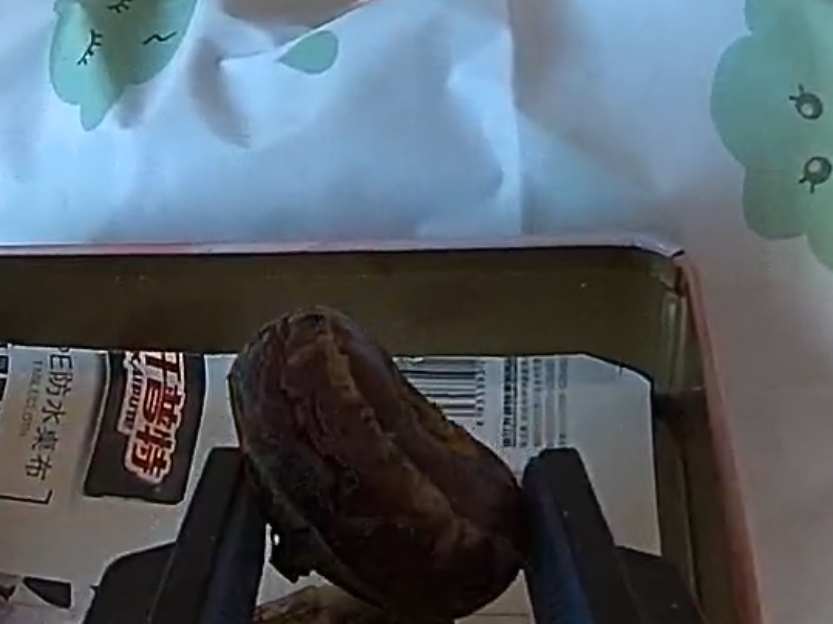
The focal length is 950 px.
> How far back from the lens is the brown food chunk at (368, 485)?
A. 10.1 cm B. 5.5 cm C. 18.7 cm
A
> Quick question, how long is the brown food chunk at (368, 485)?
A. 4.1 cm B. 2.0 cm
A
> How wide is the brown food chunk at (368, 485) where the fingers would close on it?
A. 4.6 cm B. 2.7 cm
B
